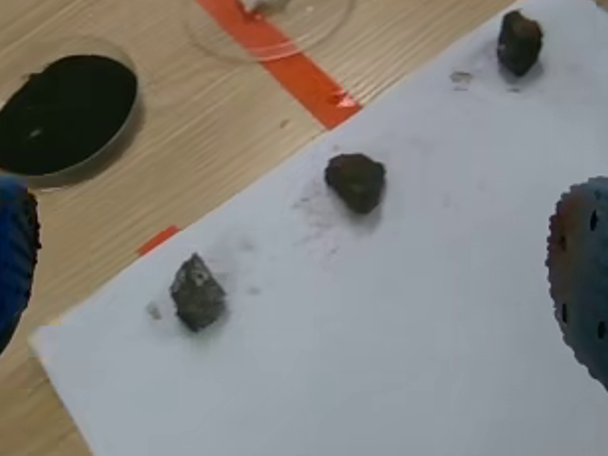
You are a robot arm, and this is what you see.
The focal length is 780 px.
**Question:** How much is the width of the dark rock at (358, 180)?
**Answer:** 24 millimetres

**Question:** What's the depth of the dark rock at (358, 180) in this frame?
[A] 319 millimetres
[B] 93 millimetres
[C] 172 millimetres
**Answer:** [A]

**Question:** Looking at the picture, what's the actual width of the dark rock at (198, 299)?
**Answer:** 19 millimetres

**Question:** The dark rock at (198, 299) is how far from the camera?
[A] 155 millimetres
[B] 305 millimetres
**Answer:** [B]

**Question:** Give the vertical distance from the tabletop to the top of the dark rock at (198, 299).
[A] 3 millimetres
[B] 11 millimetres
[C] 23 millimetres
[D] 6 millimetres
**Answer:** [C]

